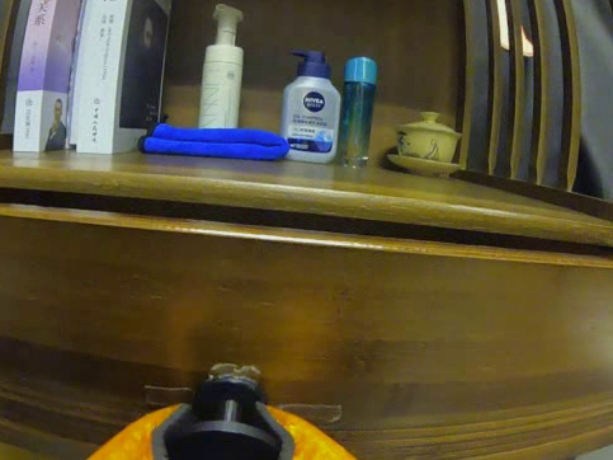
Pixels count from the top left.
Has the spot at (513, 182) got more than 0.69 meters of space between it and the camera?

no

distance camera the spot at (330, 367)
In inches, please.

6 inches

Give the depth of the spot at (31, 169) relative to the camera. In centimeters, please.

19 centimeters

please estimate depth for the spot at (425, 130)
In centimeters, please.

44 centimeters

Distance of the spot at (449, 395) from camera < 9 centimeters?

no

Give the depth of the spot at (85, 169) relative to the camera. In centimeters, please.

20 centimeters

